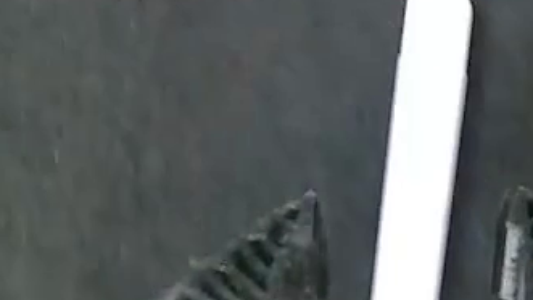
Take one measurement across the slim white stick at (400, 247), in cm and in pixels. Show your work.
True span: about 1.3 cm
Edge pixels: (377, 245), (443, 252)
Span in pixels = sqrt((443 - 377)^2 + (252 - 245)^2) = 66 px
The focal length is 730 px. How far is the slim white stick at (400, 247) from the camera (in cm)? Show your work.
Distance = focal length * true span / span in pixels = 730 * 1.3 / 66 = 14.4 cm
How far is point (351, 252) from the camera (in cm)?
15.2
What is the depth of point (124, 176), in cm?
15.2
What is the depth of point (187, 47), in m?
0.148
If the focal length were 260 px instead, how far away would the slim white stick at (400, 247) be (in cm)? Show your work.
Distance = focal length * true span / span in pixels = 260 * 1.3 / 66 = 5.1 cm
